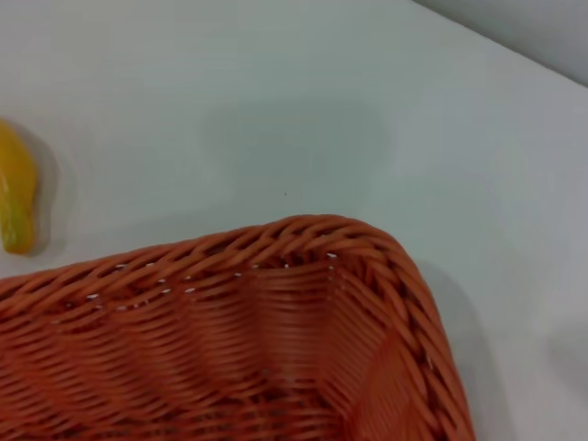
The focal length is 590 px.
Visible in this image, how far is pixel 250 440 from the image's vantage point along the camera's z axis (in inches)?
9.81

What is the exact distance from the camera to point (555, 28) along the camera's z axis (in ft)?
1.054

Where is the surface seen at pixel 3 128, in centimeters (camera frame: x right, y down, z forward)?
(-15.0, -4.7, 31.2)

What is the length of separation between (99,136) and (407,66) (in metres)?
0.179

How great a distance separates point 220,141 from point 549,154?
0.582 feet

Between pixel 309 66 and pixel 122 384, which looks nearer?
pixel 122 384

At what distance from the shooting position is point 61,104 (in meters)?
0.341

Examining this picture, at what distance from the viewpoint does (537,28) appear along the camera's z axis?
1.078 feet

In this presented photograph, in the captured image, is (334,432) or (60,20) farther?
(60,20)

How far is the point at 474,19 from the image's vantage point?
13.82 inches

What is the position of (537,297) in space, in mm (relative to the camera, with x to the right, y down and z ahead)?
(117, 37, 282)

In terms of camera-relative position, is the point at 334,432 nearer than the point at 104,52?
Yes

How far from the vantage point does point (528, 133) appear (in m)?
0.321

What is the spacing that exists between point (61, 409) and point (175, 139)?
0.493 feet

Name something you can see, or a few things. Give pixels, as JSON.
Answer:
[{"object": "basket", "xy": [232, 350]}]

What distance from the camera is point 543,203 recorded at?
0.993ft

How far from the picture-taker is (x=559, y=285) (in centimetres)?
28.4

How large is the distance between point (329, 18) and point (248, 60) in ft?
0.188
